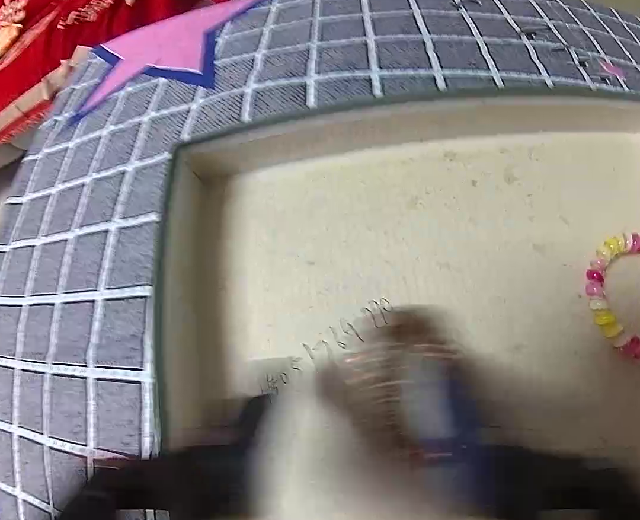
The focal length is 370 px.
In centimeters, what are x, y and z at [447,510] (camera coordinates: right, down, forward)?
(4.7, 9.7, 11.1)

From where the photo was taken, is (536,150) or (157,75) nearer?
(536,150)

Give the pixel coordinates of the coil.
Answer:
[389, 348]

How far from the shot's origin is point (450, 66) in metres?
0.202

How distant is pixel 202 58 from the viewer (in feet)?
0.808

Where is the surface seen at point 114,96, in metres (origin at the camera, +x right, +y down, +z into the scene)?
(-0.176, -0.137, 0.251)

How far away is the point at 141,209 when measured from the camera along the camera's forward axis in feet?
0.636

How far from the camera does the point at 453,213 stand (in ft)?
0.520

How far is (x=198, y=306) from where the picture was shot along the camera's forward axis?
157mm

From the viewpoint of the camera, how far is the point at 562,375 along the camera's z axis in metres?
0.122

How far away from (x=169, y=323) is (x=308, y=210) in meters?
0.081

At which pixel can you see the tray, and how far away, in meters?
(412,135), 0.172 meters

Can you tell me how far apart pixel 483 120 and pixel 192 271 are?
0.159 m

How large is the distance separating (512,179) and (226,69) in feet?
0.667

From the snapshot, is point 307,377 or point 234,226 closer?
point 307,377

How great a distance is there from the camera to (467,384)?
0.421ft

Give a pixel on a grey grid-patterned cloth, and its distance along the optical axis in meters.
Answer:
(74, 236), 0.197 meters

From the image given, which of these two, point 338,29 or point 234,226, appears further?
point 338,29

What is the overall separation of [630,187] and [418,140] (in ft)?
0.423

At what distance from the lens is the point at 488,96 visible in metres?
0.150
